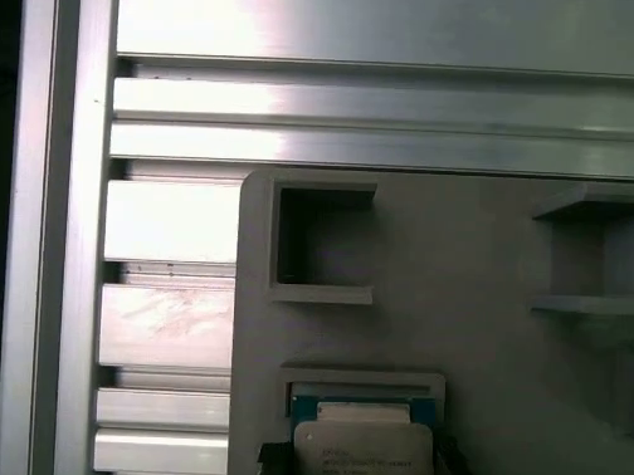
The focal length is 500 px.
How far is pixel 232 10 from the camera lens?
0.20m

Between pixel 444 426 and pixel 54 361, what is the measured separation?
0.15m

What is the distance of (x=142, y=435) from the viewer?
0.615 feet

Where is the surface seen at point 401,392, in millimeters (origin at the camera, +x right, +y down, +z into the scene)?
(29, 52, 164)

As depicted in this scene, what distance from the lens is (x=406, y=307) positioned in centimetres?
18.1

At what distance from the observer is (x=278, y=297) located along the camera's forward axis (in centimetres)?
14.3

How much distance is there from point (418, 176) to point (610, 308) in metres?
0.08

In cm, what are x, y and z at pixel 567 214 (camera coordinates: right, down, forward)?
(8.5, -0.8, 16.7)

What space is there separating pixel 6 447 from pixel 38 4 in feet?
0.56

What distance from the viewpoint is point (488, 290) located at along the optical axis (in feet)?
0.59

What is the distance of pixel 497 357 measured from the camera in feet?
0.58

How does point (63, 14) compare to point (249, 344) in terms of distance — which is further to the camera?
point (63, 14)

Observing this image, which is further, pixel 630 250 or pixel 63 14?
pixel 63 14

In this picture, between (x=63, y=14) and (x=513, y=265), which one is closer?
(x=513, y=265)

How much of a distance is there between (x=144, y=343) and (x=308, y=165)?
0.305ft

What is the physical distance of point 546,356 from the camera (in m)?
0.18

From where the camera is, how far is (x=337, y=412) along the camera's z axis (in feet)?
0.50

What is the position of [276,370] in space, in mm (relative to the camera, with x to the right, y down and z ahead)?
(-15, 48, 180)

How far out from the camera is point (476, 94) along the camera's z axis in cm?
19.5

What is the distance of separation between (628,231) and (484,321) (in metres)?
0.06

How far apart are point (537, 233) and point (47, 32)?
20.3 cm
